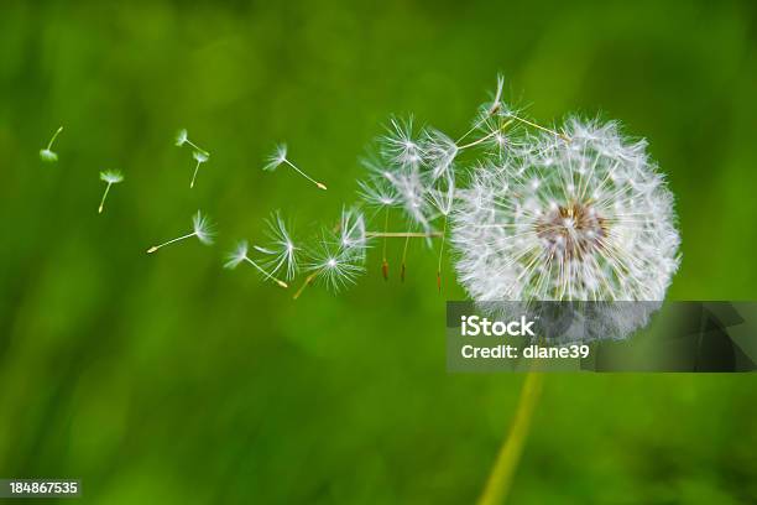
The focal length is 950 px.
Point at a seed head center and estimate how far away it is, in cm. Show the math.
Location: (572, 230)
Edges: (537, 233), (606, 227)
Size in the image = sqrt((606 - 537)**2 + (233 - 227)**2) = 69 px
Physical size ~ 1.4 cm
Distance from the camera = focal length * physical size / size in the image = 950 * 1.4 / 69 = 19.3 cm
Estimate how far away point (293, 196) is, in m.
0.212
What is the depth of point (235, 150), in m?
0.215
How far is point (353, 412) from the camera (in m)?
0.210
